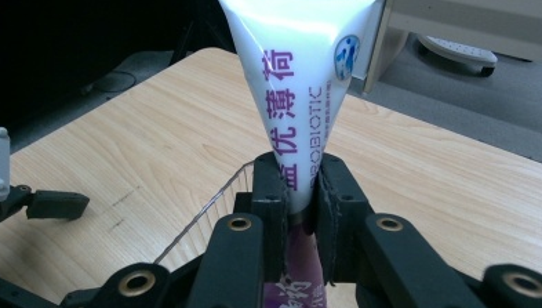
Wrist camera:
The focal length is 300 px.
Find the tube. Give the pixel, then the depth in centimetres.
302,75, 6.9 cm
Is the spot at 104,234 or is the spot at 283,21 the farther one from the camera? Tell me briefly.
The spot at 104,234.
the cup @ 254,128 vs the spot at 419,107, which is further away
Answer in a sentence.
This photo doesn't show any cup.
